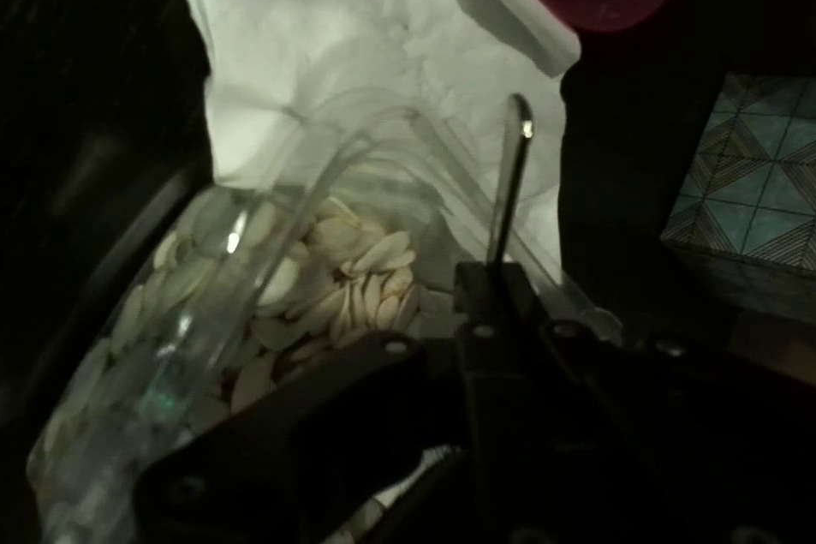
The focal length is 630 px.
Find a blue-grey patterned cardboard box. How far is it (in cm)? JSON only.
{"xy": [790, 224], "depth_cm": 32.7}
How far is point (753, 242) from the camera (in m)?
0.336
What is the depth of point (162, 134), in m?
0.164
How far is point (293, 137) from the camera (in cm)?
18.2
